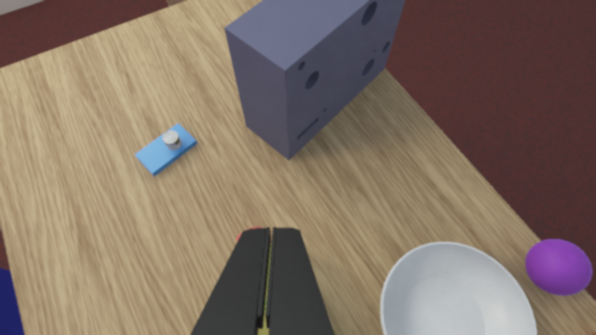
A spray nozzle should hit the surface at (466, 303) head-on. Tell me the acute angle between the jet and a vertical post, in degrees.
0
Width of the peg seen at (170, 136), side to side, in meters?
0.019
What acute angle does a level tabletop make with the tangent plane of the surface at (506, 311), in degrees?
45
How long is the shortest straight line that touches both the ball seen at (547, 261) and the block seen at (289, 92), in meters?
0.273
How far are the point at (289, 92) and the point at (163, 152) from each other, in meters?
0.204
